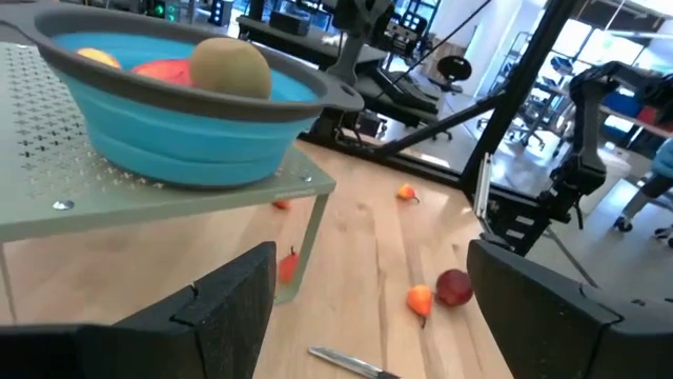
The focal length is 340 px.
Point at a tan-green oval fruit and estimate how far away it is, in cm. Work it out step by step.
Pixel: (229, 70)
Opposite edges: (189, 60), (269, 72)
Apparent size = sqrt((269 - 189)**2 + (72 - 60)**2) = 81 px
Physical size ~ 5.4 cm
Depth = focal length * physical size / apparent size = 340 * 5.4 / 81 = 22.7 cm
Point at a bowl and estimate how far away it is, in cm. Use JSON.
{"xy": [195, 137], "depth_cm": 19.3}
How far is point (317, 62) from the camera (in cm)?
118.3
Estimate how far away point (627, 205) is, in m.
3.803
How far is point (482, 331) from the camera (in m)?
0.425
